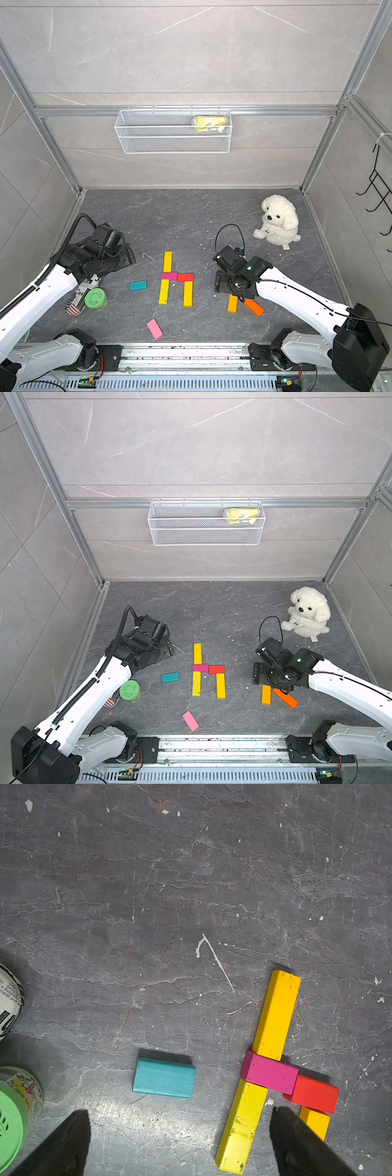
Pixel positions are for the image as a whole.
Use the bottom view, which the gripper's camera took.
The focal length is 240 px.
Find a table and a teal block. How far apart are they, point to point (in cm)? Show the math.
Table: pixel (173, 895), depth ~ 25.5 cm
Teal block: pixel (164, 1077), depth ~ 23.6 cm
Gap across the image ~ 17.5 cm
Depth gap = 25.5 - 23.6 = 1.9 cm
Distance = sqrt(gap across the image**2 + depth gap**2) = sqrt(17.5**2 + 1.9**2) = 17.6 cm
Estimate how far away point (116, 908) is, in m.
0.24
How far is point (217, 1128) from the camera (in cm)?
26.4
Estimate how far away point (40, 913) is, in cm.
22.7
